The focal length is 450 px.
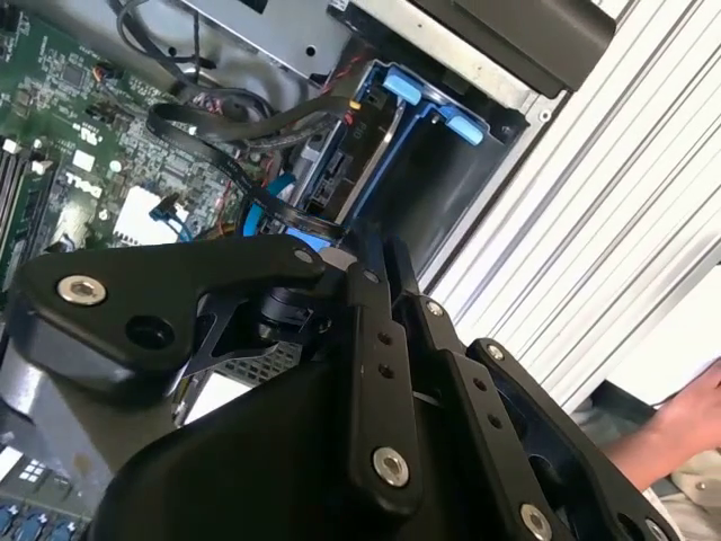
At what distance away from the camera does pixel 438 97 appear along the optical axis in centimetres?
19.6

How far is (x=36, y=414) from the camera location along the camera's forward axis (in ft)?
0.22

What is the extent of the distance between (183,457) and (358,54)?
0.22 meters

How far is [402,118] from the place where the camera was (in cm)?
23.0

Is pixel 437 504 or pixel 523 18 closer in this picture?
pixel 437 504

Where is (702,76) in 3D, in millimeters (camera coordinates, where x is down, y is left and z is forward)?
(-143, -256, 329)

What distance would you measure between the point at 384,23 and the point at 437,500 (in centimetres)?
16.0

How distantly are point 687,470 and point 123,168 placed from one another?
0.86 metres

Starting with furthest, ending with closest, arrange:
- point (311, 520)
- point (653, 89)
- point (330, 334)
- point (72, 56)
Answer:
point (653, 89) > point (72, 56) > point (330, 334) > point (311, 520)

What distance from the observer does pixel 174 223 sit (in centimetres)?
34.2

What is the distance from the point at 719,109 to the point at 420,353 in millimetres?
375

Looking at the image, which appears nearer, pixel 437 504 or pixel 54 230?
pixel 437 504

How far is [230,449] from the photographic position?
2.55 inches

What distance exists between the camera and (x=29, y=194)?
316 mm

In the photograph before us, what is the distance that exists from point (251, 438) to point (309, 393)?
1.6 centimetres

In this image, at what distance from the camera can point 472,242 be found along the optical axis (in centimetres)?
38.6

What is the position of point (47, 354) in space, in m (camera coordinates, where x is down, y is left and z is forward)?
(0.013, 0.046, 0.066)

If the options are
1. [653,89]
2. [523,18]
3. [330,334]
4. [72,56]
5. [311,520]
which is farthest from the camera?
[653,89]

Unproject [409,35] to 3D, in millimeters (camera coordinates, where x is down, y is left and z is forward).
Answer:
(-88, -19, 167)

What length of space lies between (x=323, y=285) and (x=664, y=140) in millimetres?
357

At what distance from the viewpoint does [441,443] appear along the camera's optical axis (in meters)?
0.08

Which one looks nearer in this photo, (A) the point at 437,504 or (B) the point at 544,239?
(A) the point at 437,504

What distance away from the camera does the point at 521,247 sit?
38.7 centimetres
